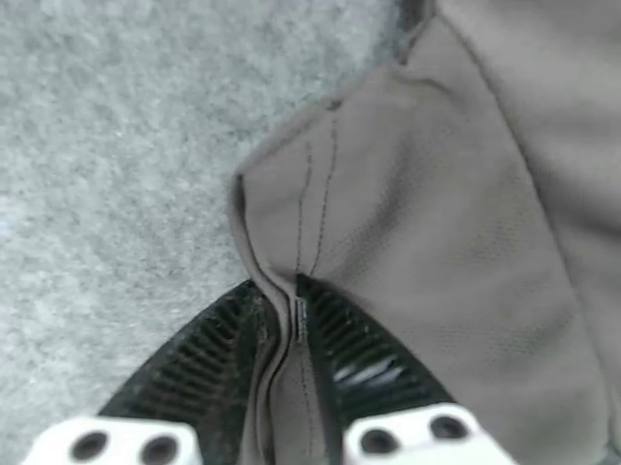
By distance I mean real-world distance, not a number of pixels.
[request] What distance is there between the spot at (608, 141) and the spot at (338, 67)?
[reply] Estimated: 6.6cm.
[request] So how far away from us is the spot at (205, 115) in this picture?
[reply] 9.9cm.
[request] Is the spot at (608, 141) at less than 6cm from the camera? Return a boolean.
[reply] false
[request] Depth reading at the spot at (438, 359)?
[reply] About 13.0cm from the camera.
